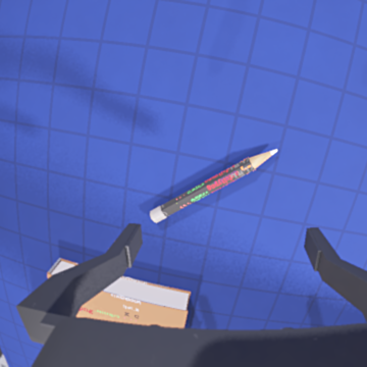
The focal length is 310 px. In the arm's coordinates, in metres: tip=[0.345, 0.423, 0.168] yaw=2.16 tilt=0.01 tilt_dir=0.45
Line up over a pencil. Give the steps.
Pencil: at (209, 187)
Where the gripper would land: (224, 185)
Gap right in the image ≈ -0.010 m
Gap up in the image ≈ 0.001 m
Image right, in the arm's axes = (cos(yaw), sin(yaw)) = (cos(2.16), sin(2.16)) = (-0.556, 0.831)
Image up, in the arm's axes = (-sin(yaw), cos(yaw)) = (-0.831, -0.556)
Move = gap right × image right + gap up × image up = -0.010 × (-0.556, 0.831) + 0.001 × (-0.831, -0.556) = (0.005, -0.009) m
New position = tip + move = (0.345, 0.423) + (0.005, -0.009) = (0.350, 0.414) m
Distance to move = √(0.005² + (-0.009)²) = 0.010 m
Already lined up (within 0.02 m)? 0.010 < 0.02, so yes
